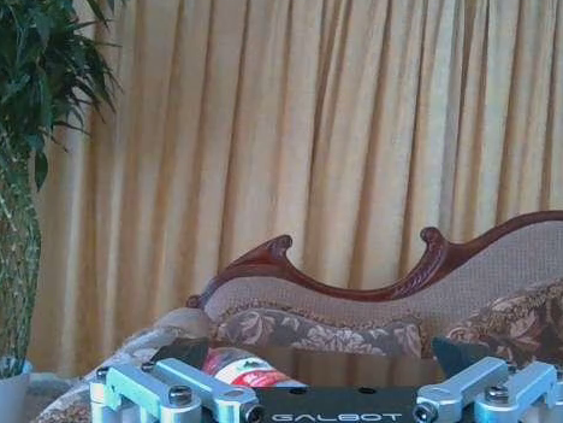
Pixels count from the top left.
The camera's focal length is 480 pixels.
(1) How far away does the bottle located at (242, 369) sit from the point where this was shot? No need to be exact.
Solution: About 14 inches.
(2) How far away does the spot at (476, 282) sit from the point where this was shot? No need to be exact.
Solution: About 67 inches.
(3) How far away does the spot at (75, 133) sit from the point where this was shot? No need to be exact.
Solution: About 91 inches.
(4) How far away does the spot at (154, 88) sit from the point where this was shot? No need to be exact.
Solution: About 92 inches.
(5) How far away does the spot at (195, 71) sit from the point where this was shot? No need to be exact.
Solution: About 92 inches.
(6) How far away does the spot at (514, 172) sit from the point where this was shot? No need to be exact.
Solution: About 92 inches.
